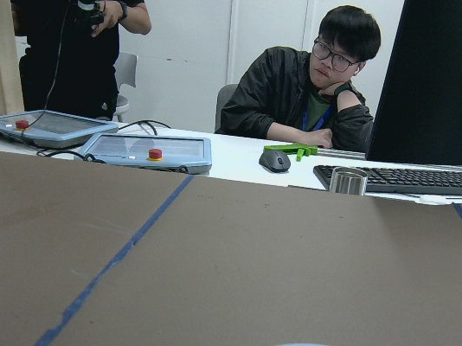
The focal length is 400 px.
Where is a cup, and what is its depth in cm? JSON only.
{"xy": [346, 180], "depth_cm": 63.5}
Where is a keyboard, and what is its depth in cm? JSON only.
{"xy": [385, 180], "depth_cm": 96.1}
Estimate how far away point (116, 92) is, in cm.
167.2
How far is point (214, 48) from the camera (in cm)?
233.0
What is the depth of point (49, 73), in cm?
147.4
